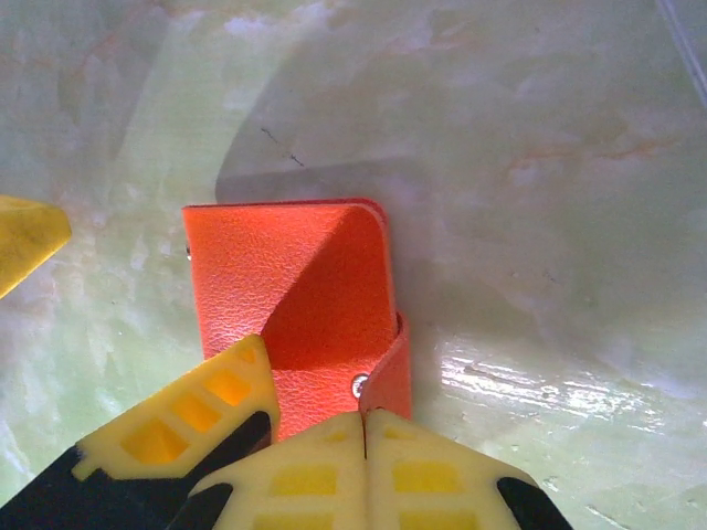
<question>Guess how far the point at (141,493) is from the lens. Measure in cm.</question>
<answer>~7.5 cm.</answer>
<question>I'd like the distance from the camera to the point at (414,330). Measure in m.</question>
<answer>~0.127 m.</answer>
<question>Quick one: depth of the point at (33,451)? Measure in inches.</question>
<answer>~9.2 in.</answer>
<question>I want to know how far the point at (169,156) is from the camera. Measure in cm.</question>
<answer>~14.9 cm.</answer>
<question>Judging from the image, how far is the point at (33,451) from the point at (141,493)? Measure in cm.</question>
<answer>~22.1 cm.</answer>
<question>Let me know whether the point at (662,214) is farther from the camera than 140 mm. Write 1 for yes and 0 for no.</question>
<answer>0</answer>
